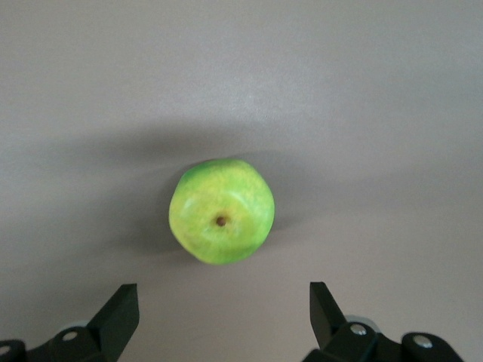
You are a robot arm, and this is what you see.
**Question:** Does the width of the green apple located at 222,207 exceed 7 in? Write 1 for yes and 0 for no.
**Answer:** 0

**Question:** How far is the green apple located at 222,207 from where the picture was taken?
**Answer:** About 208 mm from the camera.

